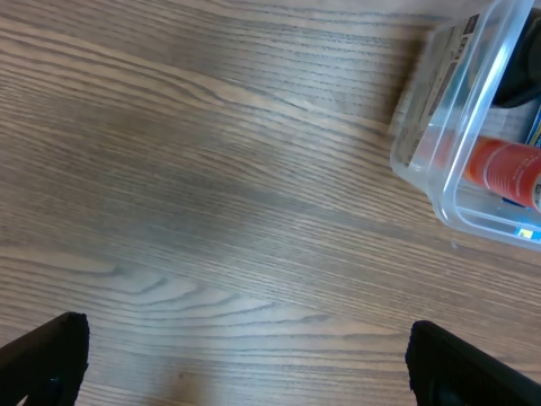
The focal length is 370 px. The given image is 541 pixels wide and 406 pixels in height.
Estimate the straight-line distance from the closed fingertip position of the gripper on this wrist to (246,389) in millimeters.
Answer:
278

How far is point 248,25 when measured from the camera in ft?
0.82

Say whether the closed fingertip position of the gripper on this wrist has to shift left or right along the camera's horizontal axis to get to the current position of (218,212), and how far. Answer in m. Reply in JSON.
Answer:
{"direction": "left", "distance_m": 0.034}

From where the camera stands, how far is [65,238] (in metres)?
0.28

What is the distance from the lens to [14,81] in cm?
24.4

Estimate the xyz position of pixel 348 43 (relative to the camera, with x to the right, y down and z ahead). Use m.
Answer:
(0.054, -0.111, 0.259)

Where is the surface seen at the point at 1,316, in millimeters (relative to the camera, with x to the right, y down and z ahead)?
(-228, 96, 293)

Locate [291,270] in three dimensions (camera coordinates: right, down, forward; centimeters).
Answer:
(1.7, 5.5, 30.4)

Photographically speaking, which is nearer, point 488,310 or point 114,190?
point 114,190

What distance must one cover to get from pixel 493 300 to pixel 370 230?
0.13 m

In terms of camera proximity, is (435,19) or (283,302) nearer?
(435,19)

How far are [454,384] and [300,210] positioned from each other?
21.6 cm

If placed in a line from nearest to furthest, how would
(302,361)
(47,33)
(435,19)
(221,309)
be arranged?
(47,33) < (435,19) < (221,309) < (302,361)

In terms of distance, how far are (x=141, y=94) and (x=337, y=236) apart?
184 mm

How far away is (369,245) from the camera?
0.30 meters

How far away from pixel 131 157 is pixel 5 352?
0.22 meters

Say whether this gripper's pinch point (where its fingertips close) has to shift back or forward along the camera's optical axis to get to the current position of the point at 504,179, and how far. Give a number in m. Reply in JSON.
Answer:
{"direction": "forward", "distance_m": 0.089}

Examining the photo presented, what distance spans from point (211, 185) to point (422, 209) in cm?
16.8

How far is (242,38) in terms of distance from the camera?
25.1 centimetres

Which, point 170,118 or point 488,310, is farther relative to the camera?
point 488,310

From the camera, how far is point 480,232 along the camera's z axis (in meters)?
0.20

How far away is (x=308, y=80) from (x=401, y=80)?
0.222 ft

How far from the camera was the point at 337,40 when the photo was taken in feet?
0.84

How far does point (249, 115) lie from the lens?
0.27 meters

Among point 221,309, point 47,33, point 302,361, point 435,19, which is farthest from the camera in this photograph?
point 302,361

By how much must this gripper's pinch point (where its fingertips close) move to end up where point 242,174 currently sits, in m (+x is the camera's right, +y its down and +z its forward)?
(-0.014, -0.056, 0.183)

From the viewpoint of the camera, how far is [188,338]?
31.5cm
